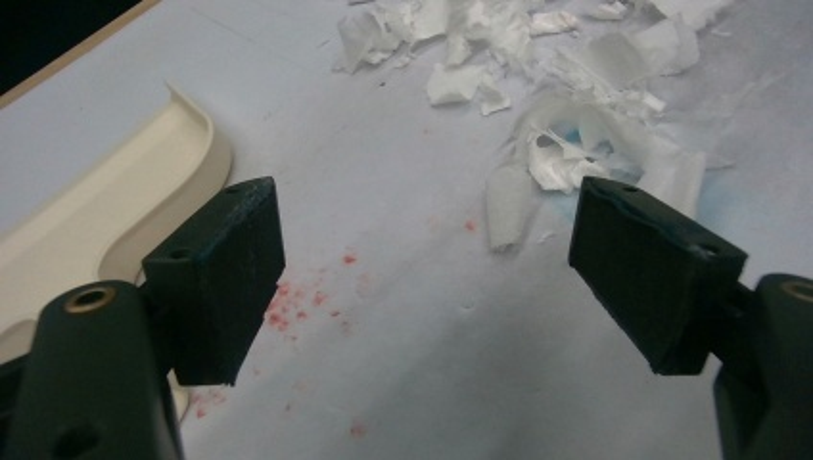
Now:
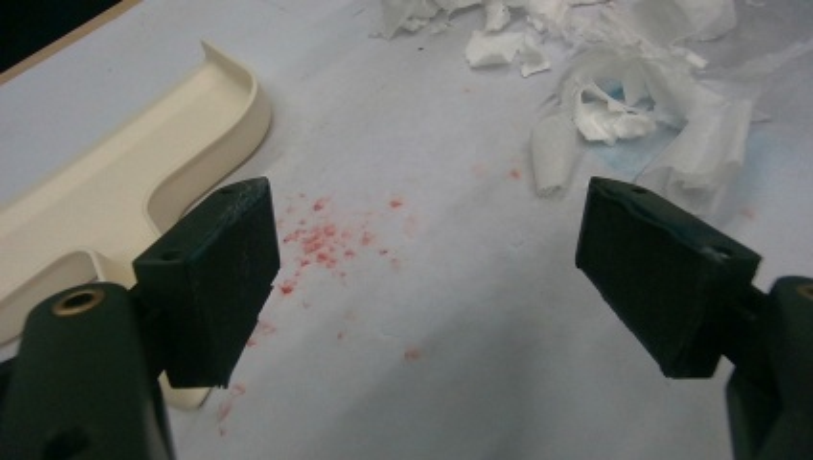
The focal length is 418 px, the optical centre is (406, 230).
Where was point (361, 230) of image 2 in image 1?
[314, 289]
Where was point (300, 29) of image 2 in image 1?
[265, 63]
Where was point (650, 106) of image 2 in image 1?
[610, 150]
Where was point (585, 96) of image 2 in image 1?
[542, 142]
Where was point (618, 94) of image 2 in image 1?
[576, 138]
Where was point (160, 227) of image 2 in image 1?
hidden
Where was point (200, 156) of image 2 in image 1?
[154, 212]
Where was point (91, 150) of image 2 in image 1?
[57, 197]
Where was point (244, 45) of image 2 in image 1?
[210, 80]
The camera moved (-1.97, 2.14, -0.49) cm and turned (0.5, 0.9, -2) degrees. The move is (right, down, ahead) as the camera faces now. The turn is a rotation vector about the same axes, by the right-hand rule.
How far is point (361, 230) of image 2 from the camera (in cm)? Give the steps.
In image 1: (314, 289)
Lens distortion: small
Corrected for the turn = (314, 289) rotated by (-0.5, -0.9, 2) degrees = (305, 290)
Disparity in y = 290 - 230 = 60 px
Pixels from centre = 290 - 230 = 60 px
Depth = (focal length * move down - pixels from centre * move ahead) / disparity = (418 * 2.14 - 60 * (-0.49)) / 60 = (894.52 - (-29.4)) / 60 = 923.92 / 60 = 15.4 cm
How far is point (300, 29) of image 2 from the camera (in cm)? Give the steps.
In image 1: (265, 63)
Lens distortion: small
Corrected for the turn = (265, 63) rotated by (-0.5, -0.9, 2) degrees = (264, 61)
Disparity in x = 264 - 300 = -36 px
Pixels from centre = 264 - 406 = -142 px
Depth = (focal length * move right - pixels from centre * move ahead) / disparity = (418 * (-1.97) - (-142) * (-0.49)) / (-36) = (-823.46 - 69.58) / (-36) = -893.04 / (-36) = 24.8 cm
